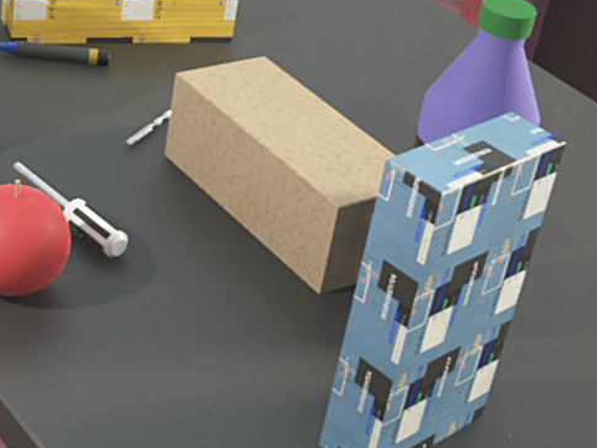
The estimated depth of the box at x=118, y=8 from the camera is 1141 mm.
Weighing the spot at x=266, y=447 against the marker at x=55, y=52 for camera distance, the nearer is the spot at x=266, y=447.
The scene depth at the spot at x=413, y=318 is 718 mm.
Between the spot at x=575, y=315 and the spot at x=500, y=258, the one more in the foreground is the spot at x=500, y=258.
Looking through the camera, the spot at x=260, y=71 is about 1012 mm away.
The distance from the camera to the spot at x=61, y=202 is 932 mm.
The depth of the spot at x=227, y=8 is 1174 mm.
